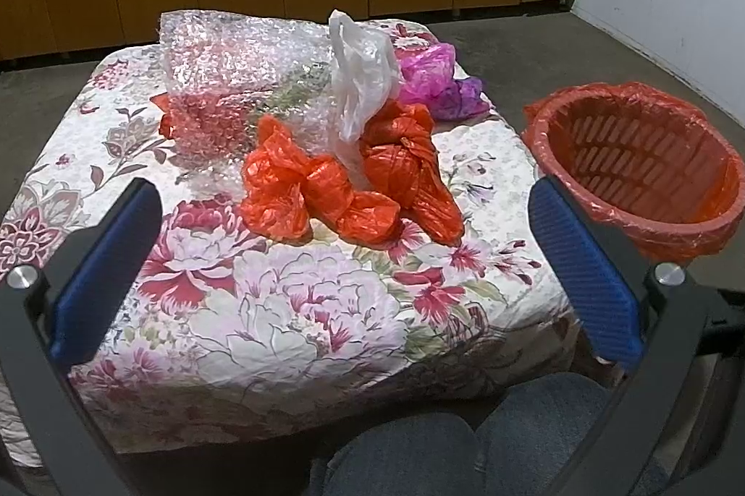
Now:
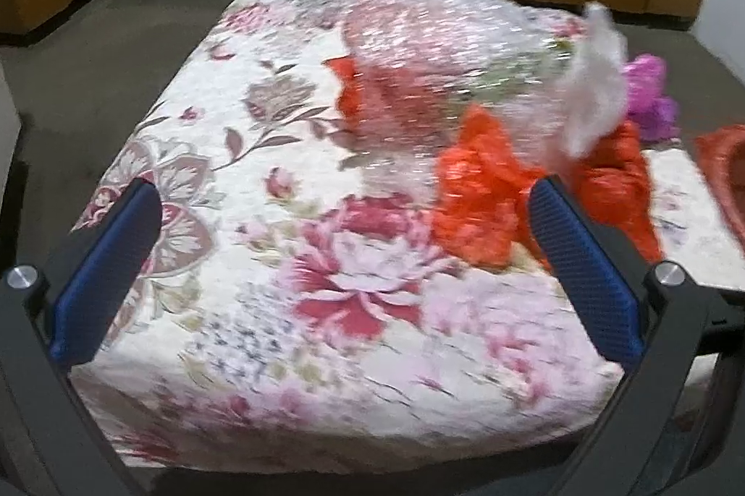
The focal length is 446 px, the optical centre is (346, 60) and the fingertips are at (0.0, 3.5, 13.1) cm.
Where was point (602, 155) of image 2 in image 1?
[376, 135]
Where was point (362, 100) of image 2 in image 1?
[176, 124]
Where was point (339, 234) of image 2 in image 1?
[171, 231]
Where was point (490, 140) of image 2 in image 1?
[276, 139]
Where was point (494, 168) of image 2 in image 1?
[281, 160]
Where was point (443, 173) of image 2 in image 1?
[246, 171]
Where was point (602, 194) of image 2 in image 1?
[381, 168]
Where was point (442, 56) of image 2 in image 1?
[240, 78]
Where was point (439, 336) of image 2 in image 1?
[250, 299]
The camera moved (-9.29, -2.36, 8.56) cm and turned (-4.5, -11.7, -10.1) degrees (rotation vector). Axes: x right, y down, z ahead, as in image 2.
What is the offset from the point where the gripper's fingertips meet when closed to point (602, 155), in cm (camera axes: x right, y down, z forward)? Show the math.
Same point in image 1: (376, 135)
Lens distortion: too large to triangulate
Estimated depth ≈ 27.9 cm
Right of the camera ≈ 18.5 cm
Down from the camera ≈ 6.9 cm
From the fingertips = (right, down, depth) - fingertips = (18.5, 6.9, 27.9) - (0.0, 3.5, 13.1) = (18.5, 3.4, 14.8) cm
Between the fingers? no
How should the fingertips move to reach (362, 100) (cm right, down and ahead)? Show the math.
Same point in image 1: (176, 124)
Lens distortion: too large to triangulate
Estimated depth ≈ 32.9 cm
Right of the camera = (x - centre x) * depth / focal length = (362 - 346) * 32.9 / 446 = 1.2 cm
Down from the camera = (y - centre y) * depth / focal length = (100 - 60) * 32.9 / 446 = 3.0 cm
From the fingertips = (right, down, depth) - fingertips = (1.2, 3.0, 32.9) - (0.0, 3.5, 13.1) = (1.2, -0.5, 19.8) cm
Between the fingers? no
